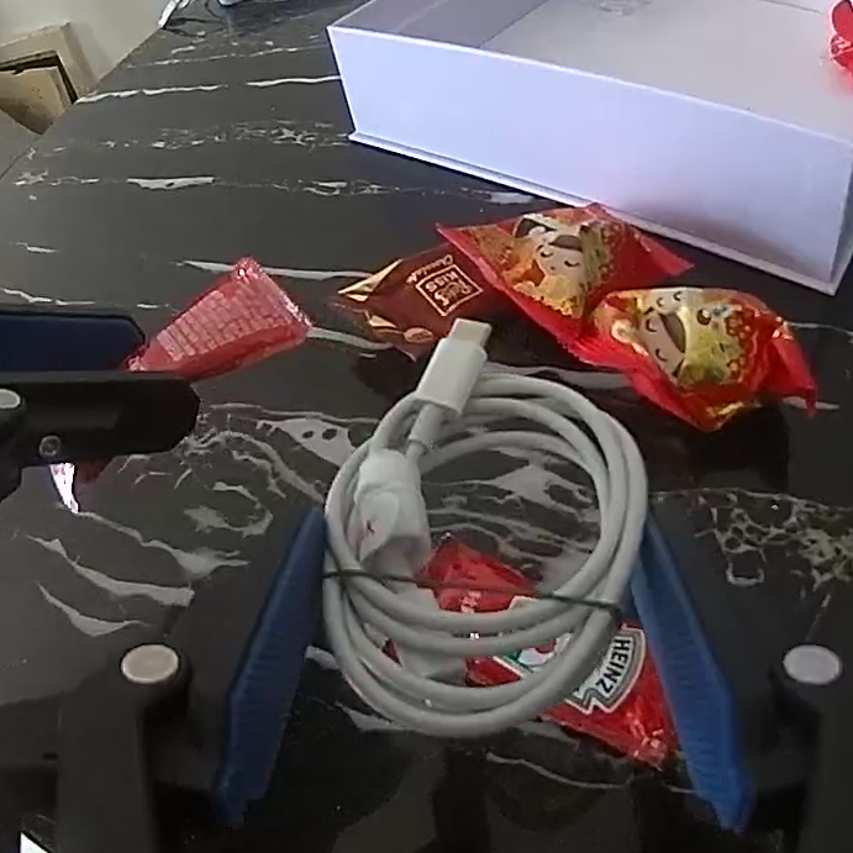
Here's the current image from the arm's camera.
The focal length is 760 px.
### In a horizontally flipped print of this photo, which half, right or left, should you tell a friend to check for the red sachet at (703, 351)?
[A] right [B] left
[B] left

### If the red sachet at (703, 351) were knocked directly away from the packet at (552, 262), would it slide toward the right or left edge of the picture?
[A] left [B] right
[B] right

